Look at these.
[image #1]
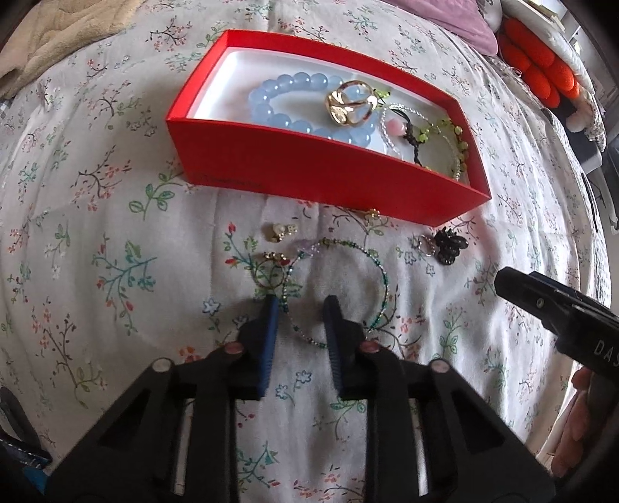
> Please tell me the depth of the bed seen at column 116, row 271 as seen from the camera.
~0.105 m
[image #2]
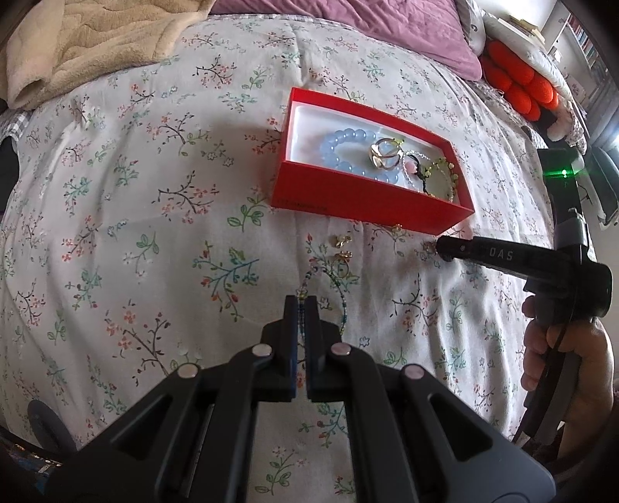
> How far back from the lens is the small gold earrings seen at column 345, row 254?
~0.192 m
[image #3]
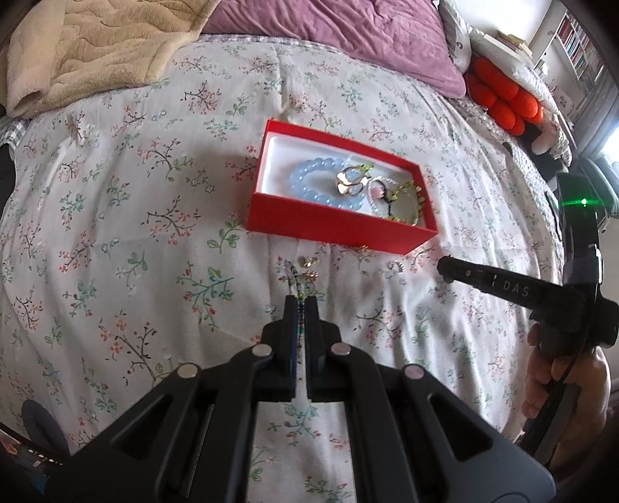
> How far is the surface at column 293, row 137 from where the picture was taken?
~0.224 m
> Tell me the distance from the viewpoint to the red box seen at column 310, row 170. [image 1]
~0.114 m
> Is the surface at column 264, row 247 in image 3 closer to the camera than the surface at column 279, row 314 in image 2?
No
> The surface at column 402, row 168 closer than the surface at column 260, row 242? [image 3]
No
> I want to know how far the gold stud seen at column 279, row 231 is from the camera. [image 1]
~0.135 m
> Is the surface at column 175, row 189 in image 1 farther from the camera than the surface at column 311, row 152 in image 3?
No
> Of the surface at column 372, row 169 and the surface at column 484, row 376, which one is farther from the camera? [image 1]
The surface at column 484, row 376
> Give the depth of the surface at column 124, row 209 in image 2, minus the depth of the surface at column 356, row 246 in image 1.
0.027 m
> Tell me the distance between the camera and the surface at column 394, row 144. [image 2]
~0.197 m
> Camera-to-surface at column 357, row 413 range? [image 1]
~0.113 m
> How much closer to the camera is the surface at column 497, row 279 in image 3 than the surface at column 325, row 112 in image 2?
0.080 m
